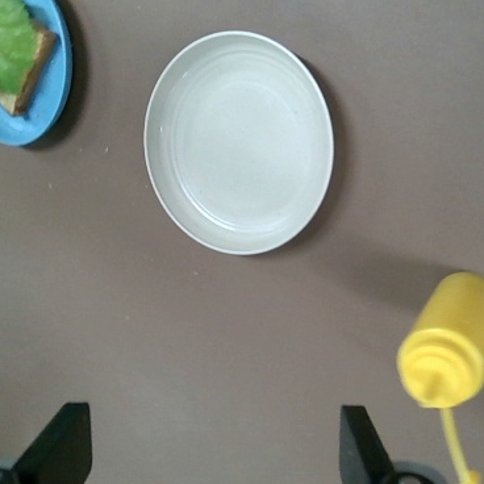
Looking through the camera, the plate @ x=240, y=144 is about 47.6 cm away.
Relative to where the jaws point in the wrist view, the plate @ x=240, y=144 is 11.1 cm up.
To reach the yellow squeeze bottle, the hand has to go right.
The lateral move that lines the hand up with the plate @ x=240, y=144 is 0.2 cm to the right.
Projected onto the approach axis, the distance from the fingertips to the yellow squeeze bottle comes to 11.6 cm.
